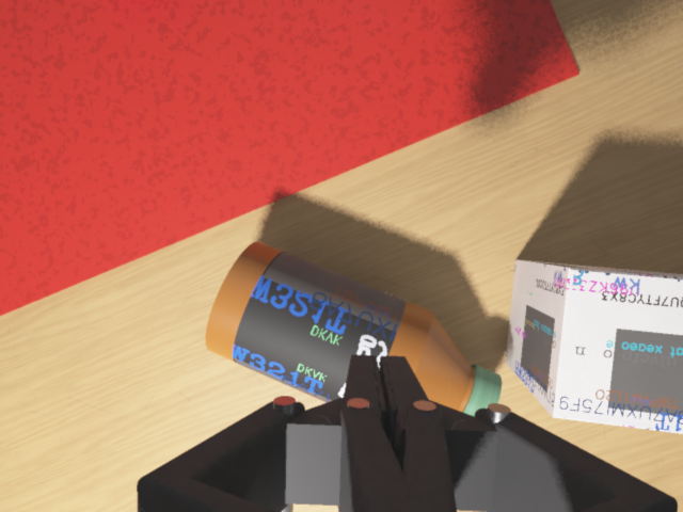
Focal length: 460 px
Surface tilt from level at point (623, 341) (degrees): 0 deg
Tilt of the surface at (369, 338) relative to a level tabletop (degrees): 24 deg
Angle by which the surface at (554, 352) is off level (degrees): 90 deg
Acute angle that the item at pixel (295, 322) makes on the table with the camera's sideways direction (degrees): 22 deg
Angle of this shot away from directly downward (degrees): 7 deg
